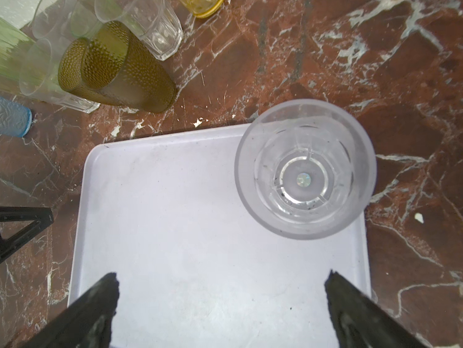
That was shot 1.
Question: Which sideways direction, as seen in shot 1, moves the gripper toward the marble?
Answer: Right

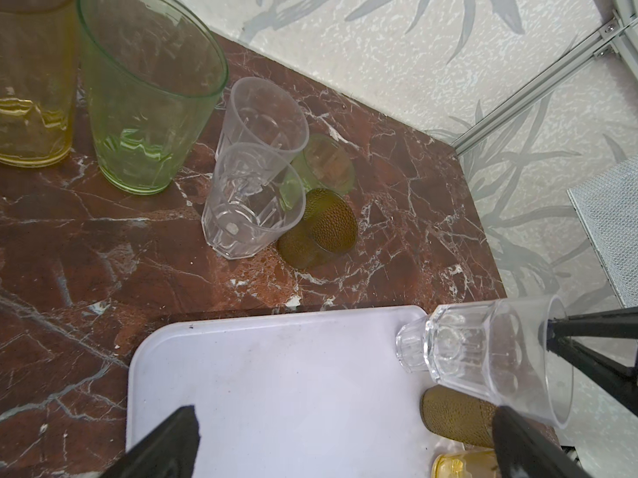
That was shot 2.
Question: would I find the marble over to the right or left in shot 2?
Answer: Left

